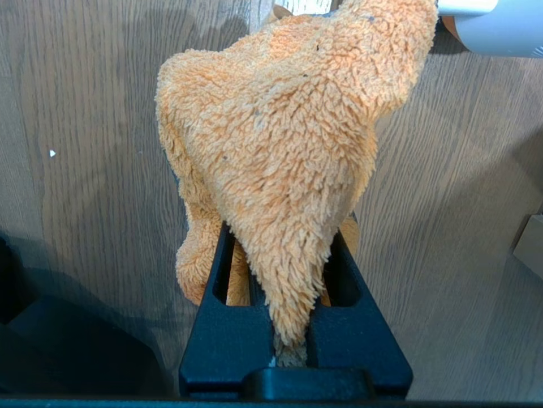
Prompt: how far away is the spot at (80, 159) from the camera in this shot
A) 304 cm
B) 78 cm
C) 154 cm
D) 39 cm
Response: D

Prompt: I need to know: is the spot at (117, 46) over 10 cm from the camera?
A) No
B) Yes
Response: B

Prompt: What's the z-distance of the spot at (455, 110) from the camera?
A) 39 cm
B) 79 cm
Response: A

Prompt: Give the depth of the spot at (419, 355) relative to the camera.
A) 55 cm
B) 35 cm
C) 22 cm
D) 14 cm
Response: A

Prompt: Which is more close to camera, the spot at (6, 153) or the spot at (447, 332)?
A) the spot at (6, 153)
B) the spot at (447, 332)
Response: A

Prompt: What's the camera's distance to the spot at (215, 41)?
A) 62 cm
B) 198 cm
C) 110 cm
D) 34 cm
Response: D

Prompt: How far do you reckon the spot at (455, 110) is from the spot at (6, 153)?
A) 92 cm
B) 331 cm
C) 49 cm
D) 175 cm
Response: C

Prompt: If I drew a straight line from the spot at (215, 41) to the spot at (447, 332), how long would it be?
A) 48 cm
B) 28 cm
Response: A

